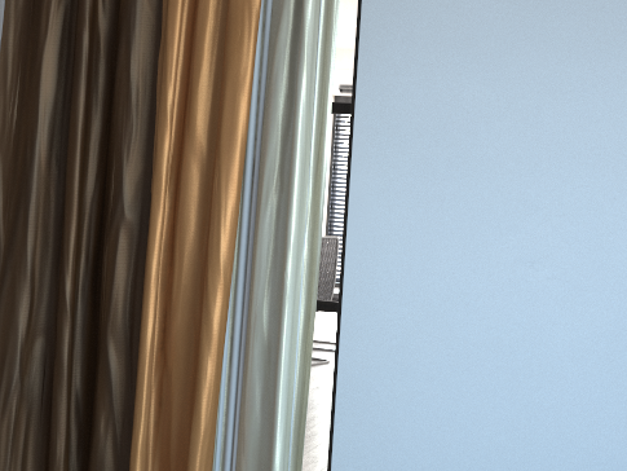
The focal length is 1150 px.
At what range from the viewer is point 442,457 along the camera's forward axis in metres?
2.67

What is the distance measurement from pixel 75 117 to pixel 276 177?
20.0 inches

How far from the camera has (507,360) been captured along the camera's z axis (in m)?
2.62

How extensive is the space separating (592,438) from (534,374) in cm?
19

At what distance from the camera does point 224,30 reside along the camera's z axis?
2741mm

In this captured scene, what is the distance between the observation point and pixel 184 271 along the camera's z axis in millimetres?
2757

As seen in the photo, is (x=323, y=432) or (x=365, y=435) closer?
(x=365, y=435)

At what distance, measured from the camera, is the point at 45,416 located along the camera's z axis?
2.83 metres

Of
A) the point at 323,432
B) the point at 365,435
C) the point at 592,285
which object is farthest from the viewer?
the point at 323,432

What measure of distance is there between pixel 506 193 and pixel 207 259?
71cm

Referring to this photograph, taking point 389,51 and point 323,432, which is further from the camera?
point 323,432

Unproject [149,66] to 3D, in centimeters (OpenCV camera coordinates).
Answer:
(-40, -41, 279)

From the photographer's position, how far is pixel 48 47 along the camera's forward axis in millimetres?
2795

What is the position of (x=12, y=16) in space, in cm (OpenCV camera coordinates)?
(-73, -53, 280)

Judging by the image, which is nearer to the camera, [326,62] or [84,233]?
[326,62]

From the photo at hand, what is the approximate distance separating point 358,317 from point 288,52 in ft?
2.12

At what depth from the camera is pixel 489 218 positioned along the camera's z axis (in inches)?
103

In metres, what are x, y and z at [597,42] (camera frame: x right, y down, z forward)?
(0.64, -0.44, 2.54)

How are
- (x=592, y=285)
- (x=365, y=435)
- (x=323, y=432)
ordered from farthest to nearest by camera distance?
1. (x=323, y=432)
2. (x=365, y=435)
3. (x=592, y=285)

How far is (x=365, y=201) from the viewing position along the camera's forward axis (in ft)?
8.91

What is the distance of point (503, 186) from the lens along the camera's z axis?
261cm

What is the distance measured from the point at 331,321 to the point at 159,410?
0.49 m

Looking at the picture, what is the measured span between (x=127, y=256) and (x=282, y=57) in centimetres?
61
